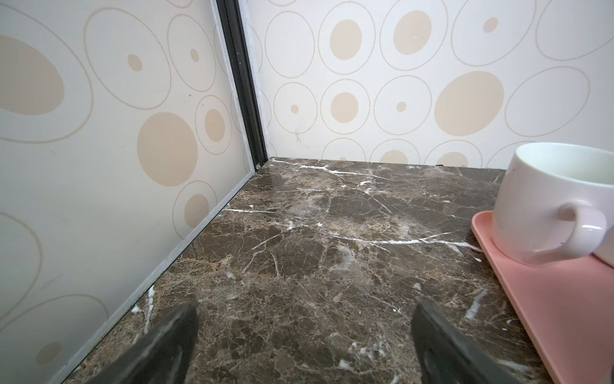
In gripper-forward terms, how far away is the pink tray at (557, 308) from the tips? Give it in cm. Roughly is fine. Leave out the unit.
6
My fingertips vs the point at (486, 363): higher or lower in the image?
higher
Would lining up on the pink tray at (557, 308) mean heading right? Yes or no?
yes
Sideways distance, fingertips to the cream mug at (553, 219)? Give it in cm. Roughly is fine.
21 right
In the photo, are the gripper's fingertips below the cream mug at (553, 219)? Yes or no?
yes
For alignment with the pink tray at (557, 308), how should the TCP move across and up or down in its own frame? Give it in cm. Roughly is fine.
22 right; 8 down
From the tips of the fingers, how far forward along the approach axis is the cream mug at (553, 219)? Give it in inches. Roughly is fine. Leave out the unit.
3
